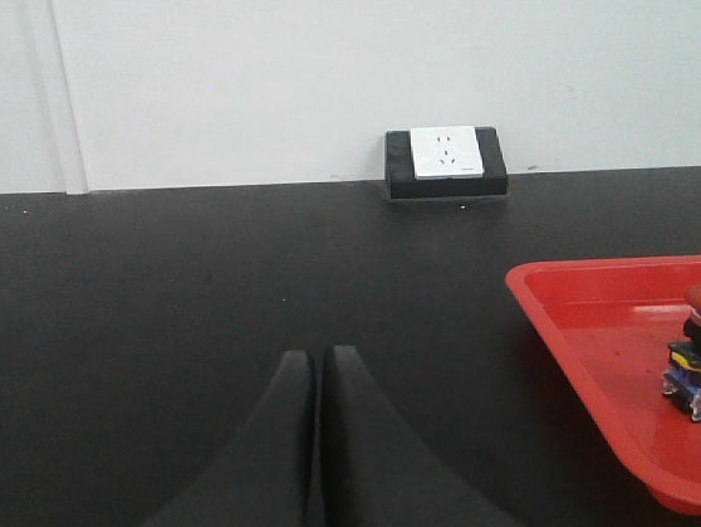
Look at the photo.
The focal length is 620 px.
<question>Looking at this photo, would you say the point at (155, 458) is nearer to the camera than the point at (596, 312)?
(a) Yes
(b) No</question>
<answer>(a)</answer>
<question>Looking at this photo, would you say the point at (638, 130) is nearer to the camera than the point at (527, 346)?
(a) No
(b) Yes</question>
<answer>(a)</answer>
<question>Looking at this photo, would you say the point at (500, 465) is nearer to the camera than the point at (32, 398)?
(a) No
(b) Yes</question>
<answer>(b)</answer>
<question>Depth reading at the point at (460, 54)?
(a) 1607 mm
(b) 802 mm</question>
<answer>(b)</answer>
